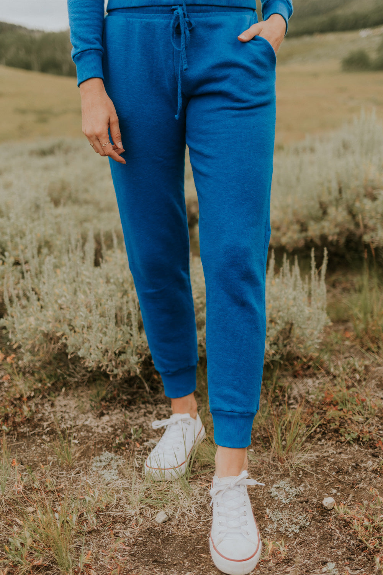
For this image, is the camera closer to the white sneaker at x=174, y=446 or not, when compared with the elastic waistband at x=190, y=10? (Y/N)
N
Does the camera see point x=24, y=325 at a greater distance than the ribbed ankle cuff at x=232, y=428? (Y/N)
Y
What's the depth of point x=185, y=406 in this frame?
150.3 centimetres, roughly.
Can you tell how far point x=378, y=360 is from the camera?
176.8 centimetres or so.
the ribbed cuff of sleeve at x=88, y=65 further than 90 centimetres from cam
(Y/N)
Y
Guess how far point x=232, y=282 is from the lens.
Close to 116.0 centimetres.
